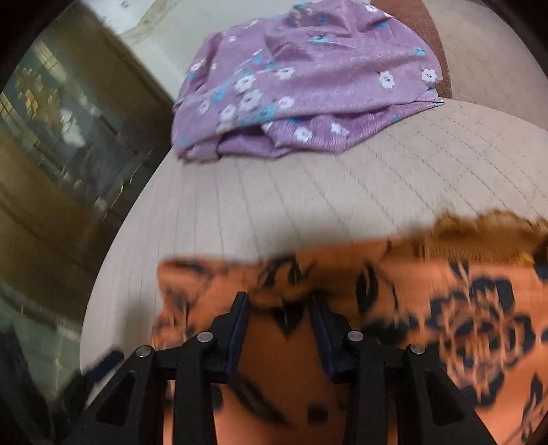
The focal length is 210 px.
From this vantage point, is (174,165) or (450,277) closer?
(450,277)

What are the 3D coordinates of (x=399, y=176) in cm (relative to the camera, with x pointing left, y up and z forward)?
(-10.6, 5.6, 15.4)

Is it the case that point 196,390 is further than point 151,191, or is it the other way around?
point 151,191

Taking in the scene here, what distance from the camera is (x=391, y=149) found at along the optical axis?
6.77 inches

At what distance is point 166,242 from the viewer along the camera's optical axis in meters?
0.250

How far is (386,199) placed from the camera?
149mm

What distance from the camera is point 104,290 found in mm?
286

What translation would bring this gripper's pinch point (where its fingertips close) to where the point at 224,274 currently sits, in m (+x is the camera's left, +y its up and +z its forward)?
(0.038, 0.013, 0.012)

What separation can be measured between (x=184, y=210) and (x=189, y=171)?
9.8 cm

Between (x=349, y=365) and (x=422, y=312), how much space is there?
0.163 ft

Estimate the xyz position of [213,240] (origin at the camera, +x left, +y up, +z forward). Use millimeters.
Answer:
(66, 0, 209)

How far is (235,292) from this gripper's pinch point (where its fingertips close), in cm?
2.9

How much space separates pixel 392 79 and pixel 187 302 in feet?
1.068

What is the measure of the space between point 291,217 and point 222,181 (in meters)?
0.128

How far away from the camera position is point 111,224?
619 millimetres

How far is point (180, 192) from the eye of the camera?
304mm

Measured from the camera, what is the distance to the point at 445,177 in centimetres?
13.3

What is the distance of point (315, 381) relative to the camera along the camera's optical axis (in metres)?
0.089

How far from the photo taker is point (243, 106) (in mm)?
200

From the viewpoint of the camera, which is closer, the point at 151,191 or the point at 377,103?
the point at 377,103

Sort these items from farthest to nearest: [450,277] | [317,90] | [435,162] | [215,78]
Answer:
[215,78] → [317,90] → [435,162] → [450,277]

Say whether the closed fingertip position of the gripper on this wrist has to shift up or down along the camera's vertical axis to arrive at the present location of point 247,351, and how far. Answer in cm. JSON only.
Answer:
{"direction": "down", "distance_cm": 2.8}

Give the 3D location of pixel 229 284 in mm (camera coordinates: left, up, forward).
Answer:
(32, -29, 136)

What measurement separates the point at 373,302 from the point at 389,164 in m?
0.134

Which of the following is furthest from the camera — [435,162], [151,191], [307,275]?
[151,191]

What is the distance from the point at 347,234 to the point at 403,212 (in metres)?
0.048

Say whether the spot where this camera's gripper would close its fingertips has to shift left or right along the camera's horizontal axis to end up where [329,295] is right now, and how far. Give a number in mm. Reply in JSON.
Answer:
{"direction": "right", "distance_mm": 28}
